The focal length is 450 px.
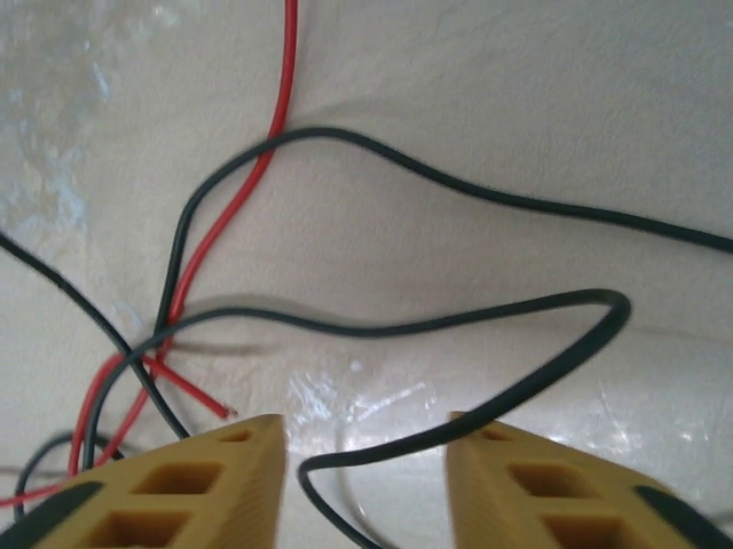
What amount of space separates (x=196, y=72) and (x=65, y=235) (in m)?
0.08

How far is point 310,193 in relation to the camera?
0.13 metres

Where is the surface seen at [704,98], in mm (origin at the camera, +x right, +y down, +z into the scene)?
(75, -38, 98)

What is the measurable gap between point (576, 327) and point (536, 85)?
6.1 centimetres

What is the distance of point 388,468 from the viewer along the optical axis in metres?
0.14

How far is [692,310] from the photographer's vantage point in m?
0.10

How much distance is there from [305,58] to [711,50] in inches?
3.76

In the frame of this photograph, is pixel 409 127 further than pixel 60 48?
No

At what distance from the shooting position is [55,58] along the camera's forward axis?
14.8 cm

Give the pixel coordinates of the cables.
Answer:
(460,318)

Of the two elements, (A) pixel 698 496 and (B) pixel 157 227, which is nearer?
(A) pixel 698 496

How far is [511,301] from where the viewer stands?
0.12 meters

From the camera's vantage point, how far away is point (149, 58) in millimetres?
137

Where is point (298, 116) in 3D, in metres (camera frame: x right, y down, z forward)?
(-0.018, -0.044, 0.126)

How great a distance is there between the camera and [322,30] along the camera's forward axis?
0.12 m

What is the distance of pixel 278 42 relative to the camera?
0.409ft

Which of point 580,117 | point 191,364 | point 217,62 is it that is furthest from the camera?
point 191,364
